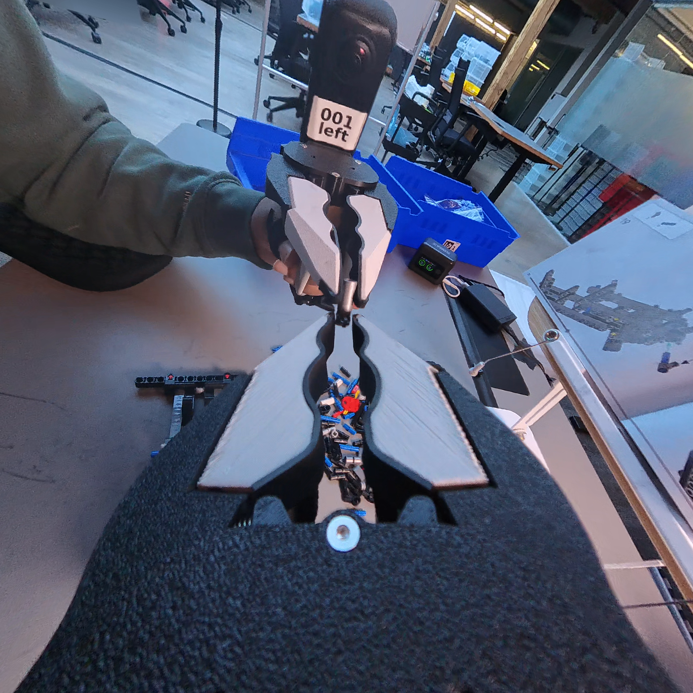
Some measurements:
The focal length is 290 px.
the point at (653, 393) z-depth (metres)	0.209
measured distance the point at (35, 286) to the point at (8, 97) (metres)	0.155
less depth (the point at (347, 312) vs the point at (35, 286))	point at (347, 312)
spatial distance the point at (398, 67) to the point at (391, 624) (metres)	3.213
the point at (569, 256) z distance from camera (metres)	0.312
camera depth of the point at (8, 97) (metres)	0.231
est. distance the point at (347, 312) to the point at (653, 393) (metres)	0.234
